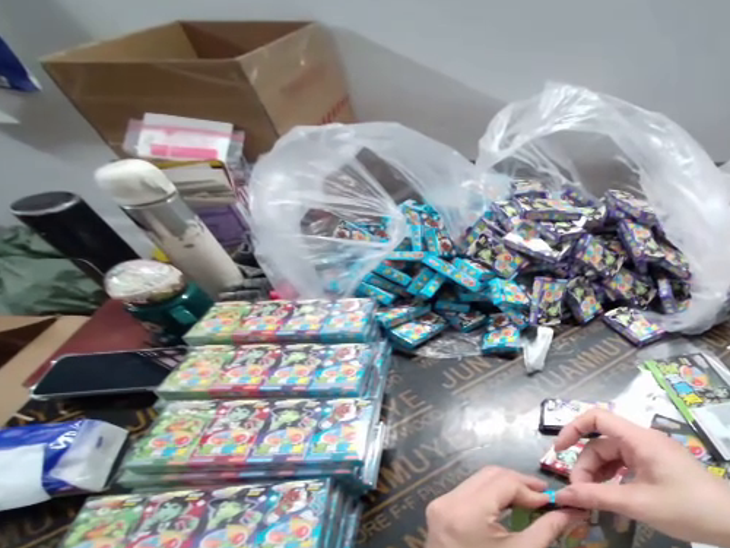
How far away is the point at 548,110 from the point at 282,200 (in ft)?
1.07

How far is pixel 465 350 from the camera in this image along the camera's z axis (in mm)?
592

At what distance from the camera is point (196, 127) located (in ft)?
2.74

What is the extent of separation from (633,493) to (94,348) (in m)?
0.74

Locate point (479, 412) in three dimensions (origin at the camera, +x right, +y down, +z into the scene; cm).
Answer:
(12.7, 21.0, 49.4)

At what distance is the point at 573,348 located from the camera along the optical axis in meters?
0.56

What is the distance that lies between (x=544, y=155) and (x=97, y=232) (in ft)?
1.98

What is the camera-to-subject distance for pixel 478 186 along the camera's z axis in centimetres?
72.3

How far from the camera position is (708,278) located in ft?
1.62

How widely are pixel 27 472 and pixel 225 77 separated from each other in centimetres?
66.3

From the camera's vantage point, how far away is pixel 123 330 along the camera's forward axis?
0.78 meters

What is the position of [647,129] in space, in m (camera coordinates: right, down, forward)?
(0.347, -0.243, 0.546)

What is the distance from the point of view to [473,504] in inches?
8.83

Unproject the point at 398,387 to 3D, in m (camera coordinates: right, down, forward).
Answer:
(0.041, 0.188, 0.575)

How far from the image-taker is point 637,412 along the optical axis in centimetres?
43.3

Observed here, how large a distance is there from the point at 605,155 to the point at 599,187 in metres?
0.07

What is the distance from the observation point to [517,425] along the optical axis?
0.46 m
